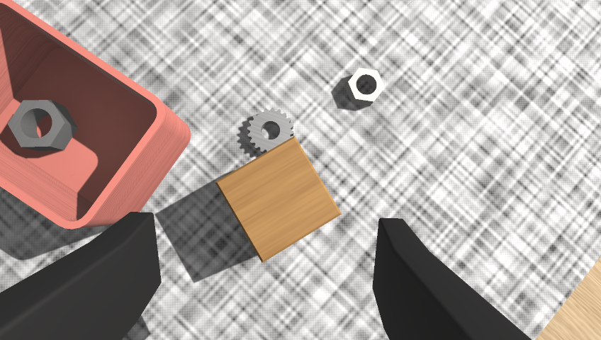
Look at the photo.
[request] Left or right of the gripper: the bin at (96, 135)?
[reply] Left.
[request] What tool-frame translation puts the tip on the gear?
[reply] 1.3 centimetres to the left, then 1.5 centimetres up, then 12.1 centimetres forward.
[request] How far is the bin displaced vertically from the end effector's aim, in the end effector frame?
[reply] 0.7 centimetres up.
